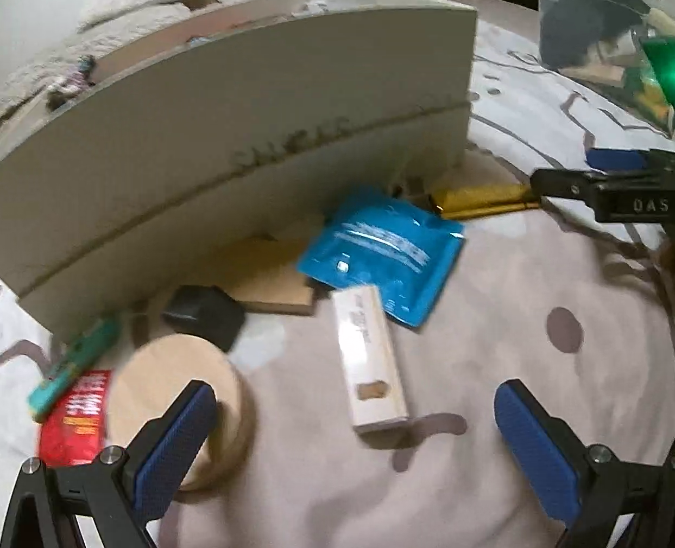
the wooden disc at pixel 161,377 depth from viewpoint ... 121 millimeters
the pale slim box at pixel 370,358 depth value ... 116 millimeters
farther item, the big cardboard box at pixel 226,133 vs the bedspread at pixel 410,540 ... the big cardboard box
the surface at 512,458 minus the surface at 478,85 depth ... -209 millimeters
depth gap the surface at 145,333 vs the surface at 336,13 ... 41 millimeters
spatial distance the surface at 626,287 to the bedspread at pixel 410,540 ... 173 millimeters
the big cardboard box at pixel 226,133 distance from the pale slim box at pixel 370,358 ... 114 millimeters
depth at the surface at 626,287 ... 138 millimeters
